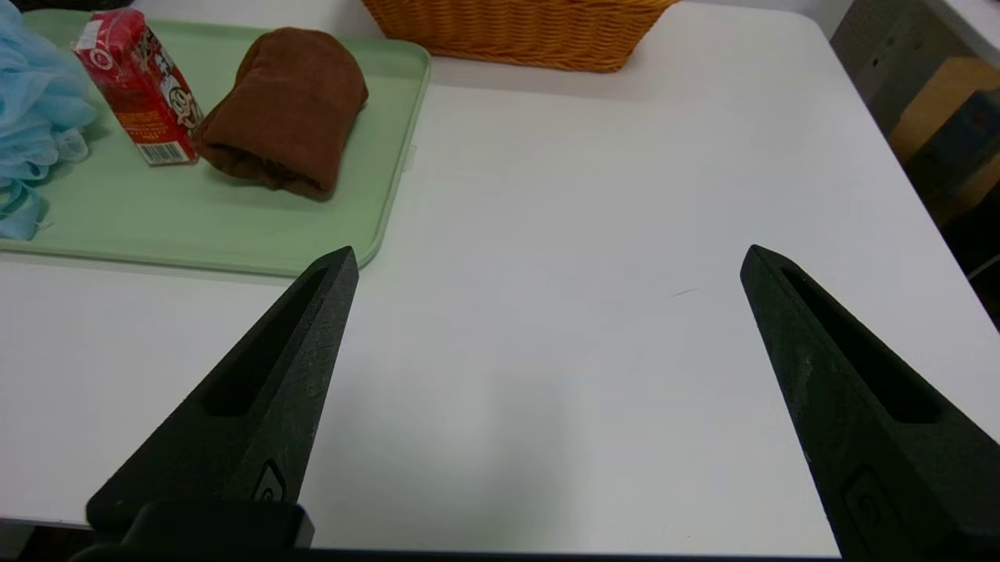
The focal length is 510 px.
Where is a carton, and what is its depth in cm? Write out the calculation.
Position in the image: (139, 87)
Opposite edges: (111, 109), (177, 67)
Span in the image = √((177 - 111)² + (109 - 67)²) = 78 px
Physical span ≈ 5.2 cm
Distance = focal length × physical span / span in the image = 510 × 5.2 / 78 = 34.0 cm
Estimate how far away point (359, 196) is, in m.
0.356
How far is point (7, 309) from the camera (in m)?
0.288
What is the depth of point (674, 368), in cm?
29.1
